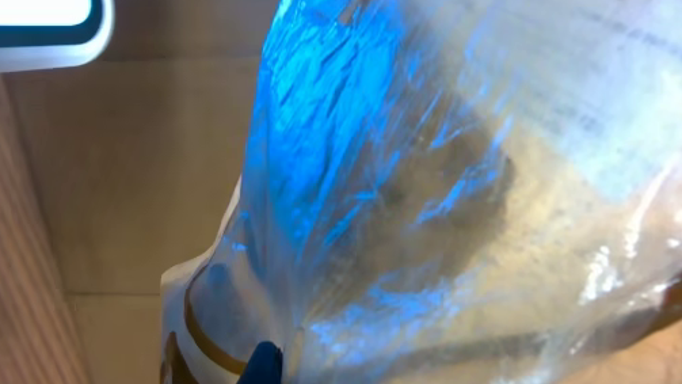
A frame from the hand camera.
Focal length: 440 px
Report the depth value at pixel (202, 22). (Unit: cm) Around 21.7 centimetres
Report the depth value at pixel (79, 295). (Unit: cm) Around 27.3 centimetres
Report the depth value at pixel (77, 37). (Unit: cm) Around 15.8 centimetres
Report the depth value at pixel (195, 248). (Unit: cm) Around 26.1 centimetres
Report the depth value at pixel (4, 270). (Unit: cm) Around 21.6 centimetres
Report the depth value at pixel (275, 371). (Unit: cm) Around 7.4 centimetres
